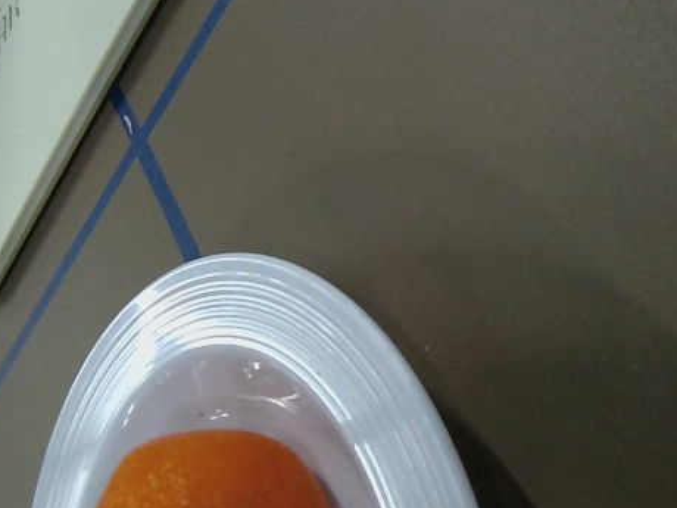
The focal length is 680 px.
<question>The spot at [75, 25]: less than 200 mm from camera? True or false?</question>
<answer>false</answer>
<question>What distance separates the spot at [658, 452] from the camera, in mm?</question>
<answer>The depth is 152 mm.</answer>
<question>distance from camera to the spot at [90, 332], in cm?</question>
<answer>Estimated at 35.1 cm.</answer>
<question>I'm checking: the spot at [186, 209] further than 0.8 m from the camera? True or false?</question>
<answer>false</answer>
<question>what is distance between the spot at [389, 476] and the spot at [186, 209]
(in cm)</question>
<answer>Estimated: 18.3 cm.</answer>
